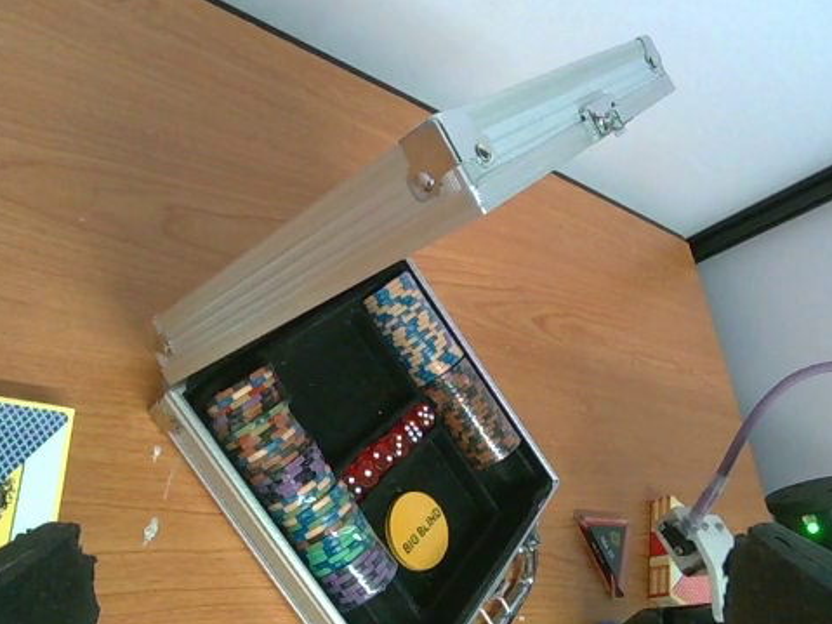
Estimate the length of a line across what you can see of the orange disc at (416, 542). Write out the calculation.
Real size ~ 4.9 cm
Edge pixels: (416, 491), (416, 572)
Size in the image = 572 - 491 = 81 px
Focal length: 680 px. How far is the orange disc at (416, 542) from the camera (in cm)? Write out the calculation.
Depth = focal length * real size / size in the image = 680 * 4.9 / 81 = 41.1 cm
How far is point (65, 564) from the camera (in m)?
0.087
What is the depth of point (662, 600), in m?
0.550
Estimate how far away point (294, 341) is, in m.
0.386
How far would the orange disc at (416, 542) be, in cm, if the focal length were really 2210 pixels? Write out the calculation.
Depth = focal length * real size / size in the image = 2210 * 4.9 / 81 = 133.7 cm
